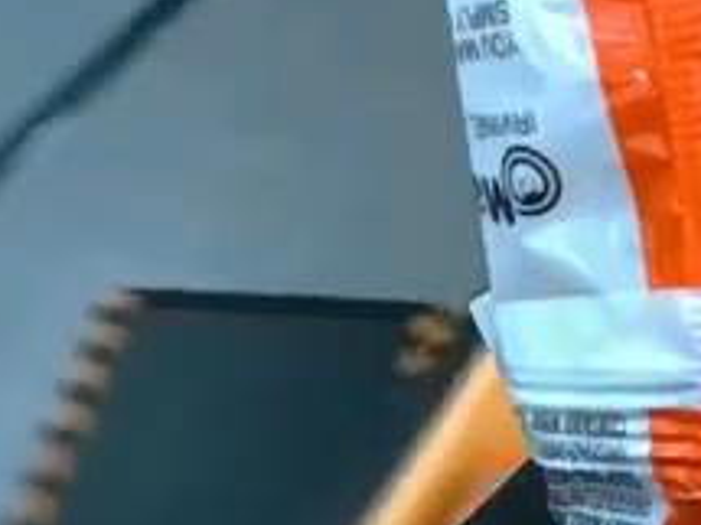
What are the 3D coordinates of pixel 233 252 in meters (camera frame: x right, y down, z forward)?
(-0.154, -0.012, 1.570)

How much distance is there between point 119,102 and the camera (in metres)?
1.82

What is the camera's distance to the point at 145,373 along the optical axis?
145.1 cm

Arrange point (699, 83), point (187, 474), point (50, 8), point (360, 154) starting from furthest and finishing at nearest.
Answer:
point (50, 8) → point (360, 154) → point (187, 474) → point (699, 83)

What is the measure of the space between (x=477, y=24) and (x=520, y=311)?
2.1cm

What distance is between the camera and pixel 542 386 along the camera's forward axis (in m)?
0.08

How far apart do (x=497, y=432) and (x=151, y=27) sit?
170.6cm

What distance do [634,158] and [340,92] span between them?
1700mm

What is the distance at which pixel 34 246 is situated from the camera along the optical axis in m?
1.64

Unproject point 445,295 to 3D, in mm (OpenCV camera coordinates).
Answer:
(132, 45, 1449)

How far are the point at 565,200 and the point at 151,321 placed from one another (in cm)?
145.8

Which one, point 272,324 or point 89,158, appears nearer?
point 272,324

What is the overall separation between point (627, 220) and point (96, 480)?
135.3 cm

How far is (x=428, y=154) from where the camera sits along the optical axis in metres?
1.62

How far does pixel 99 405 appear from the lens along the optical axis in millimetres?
1432

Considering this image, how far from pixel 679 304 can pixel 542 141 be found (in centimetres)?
1.5

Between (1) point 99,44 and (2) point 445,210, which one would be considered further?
(1) point 99,44

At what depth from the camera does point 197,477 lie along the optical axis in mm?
1333

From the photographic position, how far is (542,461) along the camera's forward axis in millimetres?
81

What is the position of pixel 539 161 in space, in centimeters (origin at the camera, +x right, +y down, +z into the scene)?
(1.4, -0.7, 7.5)

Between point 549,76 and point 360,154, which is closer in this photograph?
point 549,76

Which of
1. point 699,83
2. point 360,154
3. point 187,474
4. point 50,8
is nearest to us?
point 699,83

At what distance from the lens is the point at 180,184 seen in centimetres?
167.6
